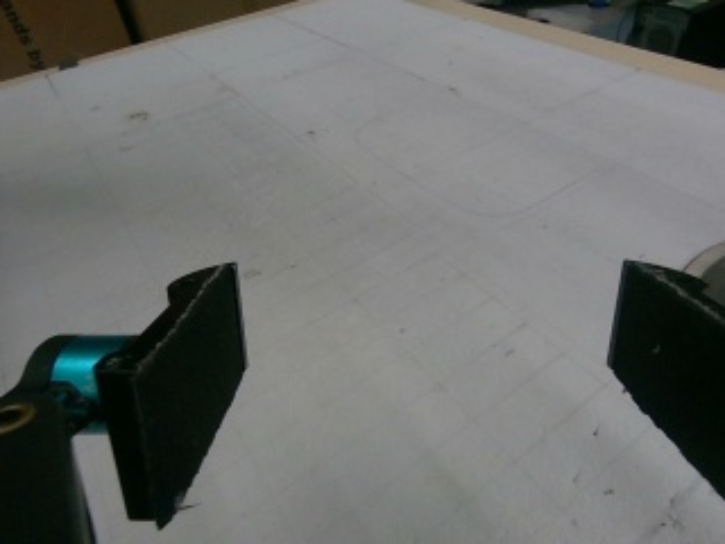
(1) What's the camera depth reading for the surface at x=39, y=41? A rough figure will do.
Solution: Around 1049 millimeters.
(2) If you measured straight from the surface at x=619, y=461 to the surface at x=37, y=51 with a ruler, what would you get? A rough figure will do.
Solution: Around 1312 millimeters.
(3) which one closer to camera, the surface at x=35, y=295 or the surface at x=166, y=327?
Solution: The surface at x=166, y=327.
